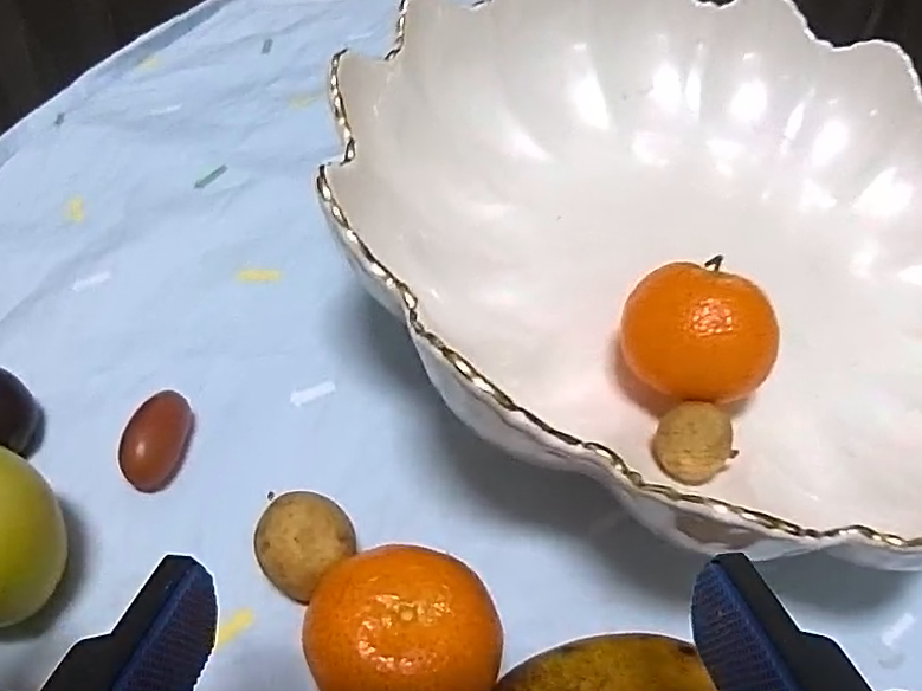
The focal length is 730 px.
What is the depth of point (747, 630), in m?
0.091
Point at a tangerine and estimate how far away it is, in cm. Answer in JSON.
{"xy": [398, 625], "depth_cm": 14.8}
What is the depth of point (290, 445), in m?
0.211
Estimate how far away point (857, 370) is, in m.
0.235
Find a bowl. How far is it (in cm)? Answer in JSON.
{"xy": [549, 139], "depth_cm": 29.9}
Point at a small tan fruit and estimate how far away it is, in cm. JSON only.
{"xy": [307, 534], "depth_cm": 17.3}
